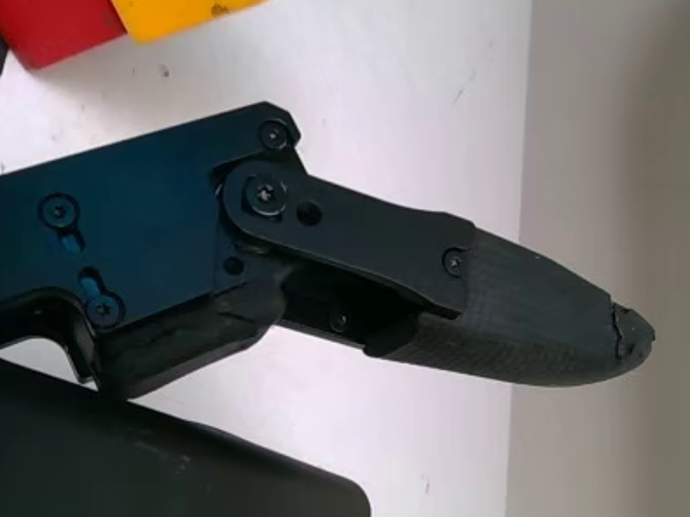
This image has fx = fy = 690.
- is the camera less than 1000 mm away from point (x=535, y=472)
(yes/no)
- yes
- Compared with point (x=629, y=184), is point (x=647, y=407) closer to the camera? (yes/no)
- yes
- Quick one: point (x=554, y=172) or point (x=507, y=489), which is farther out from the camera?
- point (x=554, y=172)
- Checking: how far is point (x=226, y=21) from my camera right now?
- 324 mm
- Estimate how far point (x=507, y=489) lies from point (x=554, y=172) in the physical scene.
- 417 mm
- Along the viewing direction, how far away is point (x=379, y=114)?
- 477 mm
